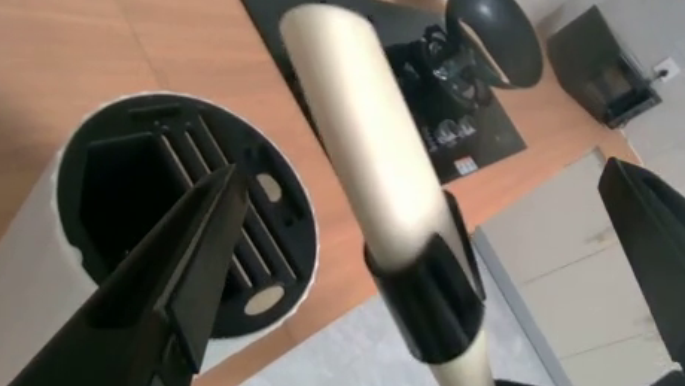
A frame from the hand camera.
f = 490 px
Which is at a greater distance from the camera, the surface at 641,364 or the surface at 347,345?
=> As for the surface at 641,364 and the surface at 347,345, the farther away is the surface at 641,364.
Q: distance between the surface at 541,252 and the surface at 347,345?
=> A straight line from the surface at 541,252 to the surface at 347,345 would be 98 cm long.
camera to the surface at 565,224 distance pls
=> The surface at 565,224 appears at a camera distance of 192 cm.
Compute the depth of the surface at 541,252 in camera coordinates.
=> In this image, the depth of the surface at 541,252 is roughly 201 cm.
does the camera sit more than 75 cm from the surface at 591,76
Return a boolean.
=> true
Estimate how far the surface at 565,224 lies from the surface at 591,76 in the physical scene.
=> The surface at 591,76 and the surface at 565,224 are 61 cm apart.
